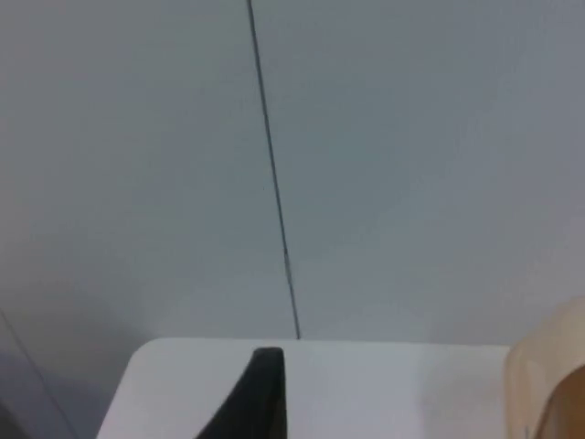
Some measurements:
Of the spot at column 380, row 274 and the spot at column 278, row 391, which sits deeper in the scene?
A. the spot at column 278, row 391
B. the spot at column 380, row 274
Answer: B.
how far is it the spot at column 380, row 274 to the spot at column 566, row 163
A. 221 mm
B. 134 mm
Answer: A.
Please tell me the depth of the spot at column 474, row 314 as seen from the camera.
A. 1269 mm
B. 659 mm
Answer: B.
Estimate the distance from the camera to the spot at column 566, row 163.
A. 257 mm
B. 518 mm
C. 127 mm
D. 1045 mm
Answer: B.
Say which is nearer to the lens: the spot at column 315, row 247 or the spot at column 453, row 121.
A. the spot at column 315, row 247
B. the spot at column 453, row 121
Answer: B.
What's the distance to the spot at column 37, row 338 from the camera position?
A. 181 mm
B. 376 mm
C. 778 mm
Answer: C.
